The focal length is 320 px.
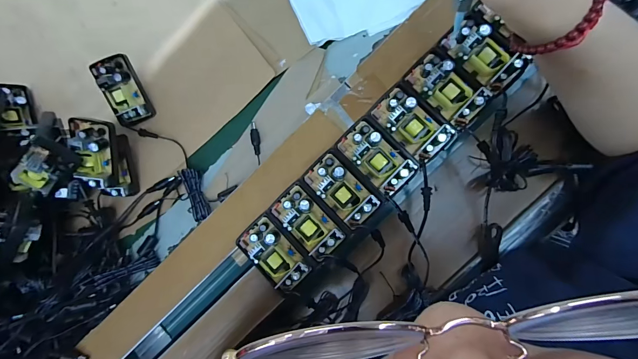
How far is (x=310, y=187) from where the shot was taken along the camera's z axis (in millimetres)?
333

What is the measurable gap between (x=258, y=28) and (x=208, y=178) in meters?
0.202

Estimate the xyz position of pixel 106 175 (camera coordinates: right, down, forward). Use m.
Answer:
(-0.254, -0.004, 0.377)

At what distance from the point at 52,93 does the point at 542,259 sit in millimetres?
628

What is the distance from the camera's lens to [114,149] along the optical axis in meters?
0.372

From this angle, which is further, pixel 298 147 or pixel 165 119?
pixel 165 119

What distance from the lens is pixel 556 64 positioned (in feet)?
0.788

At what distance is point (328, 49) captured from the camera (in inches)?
15.47

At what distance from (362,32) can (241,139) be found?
7.87 inches

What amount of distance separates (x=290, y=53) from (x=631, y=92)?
1.082ft

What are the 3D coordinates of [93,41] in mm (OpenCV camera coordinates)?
(-305, -186, 426)

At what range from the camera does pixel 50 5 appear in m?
0.429

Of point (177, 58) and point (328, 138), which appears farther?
point (177, 58)

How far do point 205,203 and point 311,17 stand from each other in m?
0.262

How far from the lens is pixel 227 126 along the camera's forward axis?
408 millimetres

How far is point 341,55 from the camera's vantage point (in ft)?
1.290

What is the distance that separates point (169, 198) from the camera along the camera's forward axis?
1.378 feet

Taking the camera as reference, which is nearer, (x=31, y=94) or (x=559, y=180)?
(x=559, y=180)

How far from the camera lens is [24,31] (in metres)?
0.440

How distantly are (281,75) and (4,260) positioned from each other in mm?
379

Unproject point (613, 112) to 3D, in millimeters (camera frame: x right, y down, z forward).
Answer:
(235, -53, 252)
